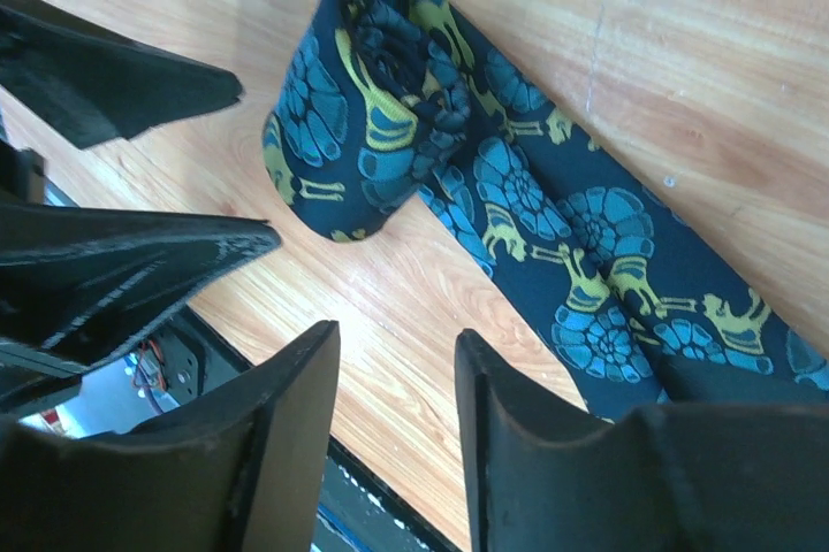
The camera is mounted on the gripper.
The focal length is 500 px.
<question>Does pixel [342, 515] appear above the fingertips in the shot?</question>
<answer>no</answer>
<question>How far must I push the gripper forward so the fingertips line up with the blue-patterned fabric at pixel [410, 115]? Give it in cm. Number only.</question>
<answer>4.6</answer>
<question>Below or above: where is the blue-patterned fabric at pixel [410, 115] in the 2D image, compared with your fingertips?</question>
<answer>above</answer>
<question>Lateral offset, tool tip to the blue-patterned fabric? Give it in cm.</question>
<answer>0.5 right</answer>
